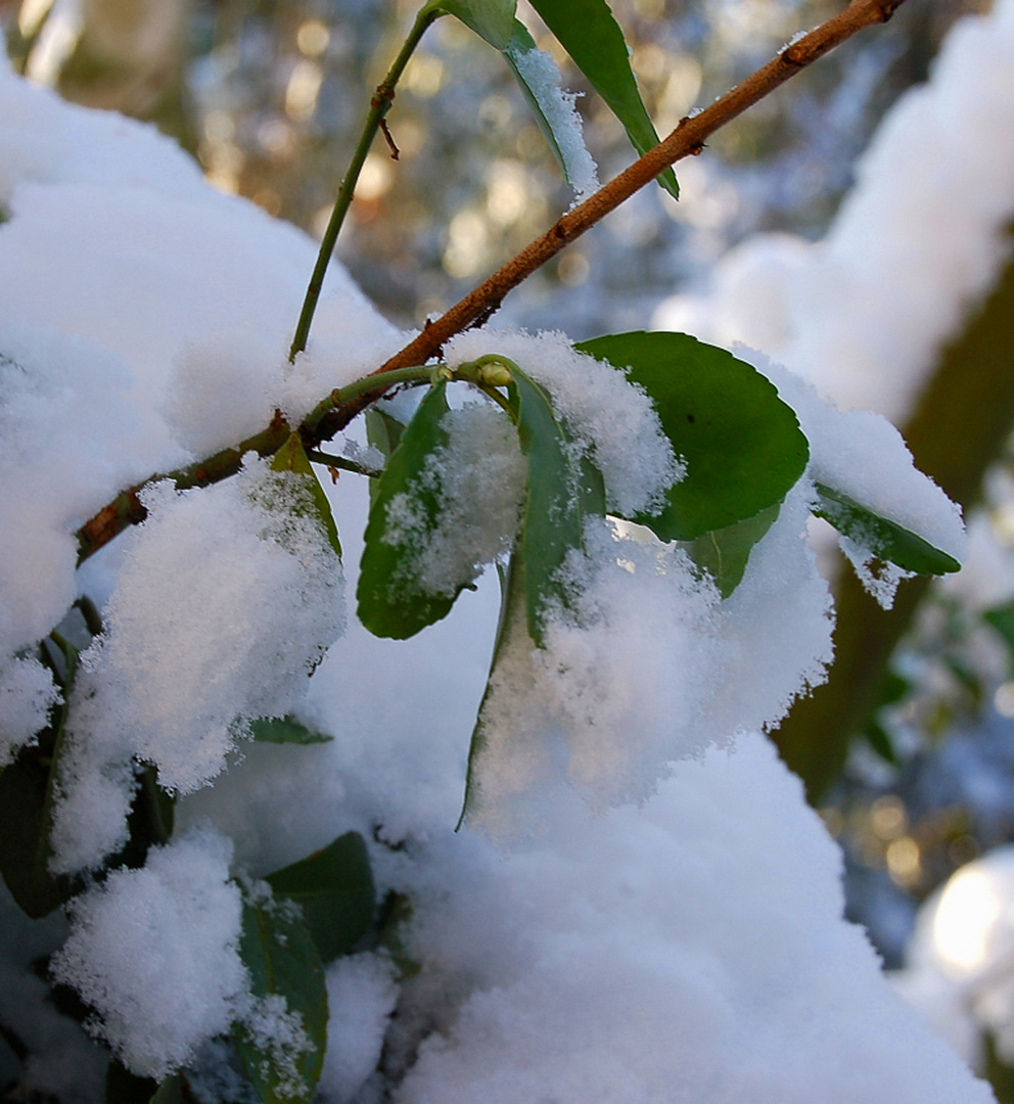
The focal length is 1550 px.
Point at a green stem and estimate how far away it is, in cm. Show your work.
Position in the image: (352, 177)
Edge pixels: (289, 359), (425, 8)
Size in pixels = √((425 − 289)² + (359 − 8)²) = 376 px
True size ≈ 7.1 cm
Depth = focal length × true size / size in pixels = 1550 × 7.1 / 376 = 29.3 cm
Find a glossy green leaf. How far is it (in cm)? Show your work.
Position in the image: (501, 646)
Edge pixels: (459, 827), (518, 549)
Size in pixels = √((518 − 459)² + (827 − 549)²) = 284 px
True size ≈ 4.8 cm
Depth = focal length × true size / size in pixels = 1550 × 4.8 / 284 = 26.2 cm
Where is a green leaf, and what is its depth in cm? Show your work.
Position in the image: (549, 500)
Edge pixels: (528, 376), (542, 646)
Size in pixels = √((542 − 528)² + (646 − 376)²) = 270 px
True size ≈ 4.5 cm
Depth = focal length × true size / size in pixels = 1550 × 4.5 / 270 = 25.8 cm
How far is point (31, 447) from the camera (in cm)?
32.3
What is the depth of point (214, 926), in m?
0.322
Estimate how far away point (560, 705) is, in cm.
25.6
